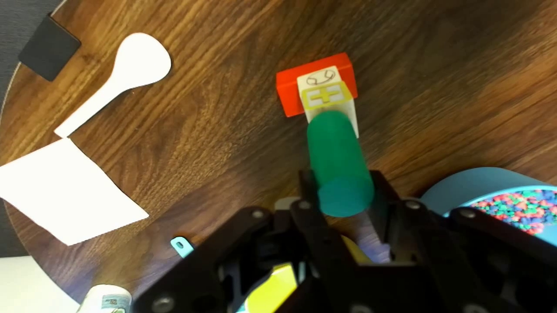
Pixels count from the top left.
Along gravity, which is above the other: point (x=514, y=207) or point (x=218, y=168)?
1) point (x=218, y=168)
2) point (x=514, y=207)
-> 2) point (x=514, y=207)
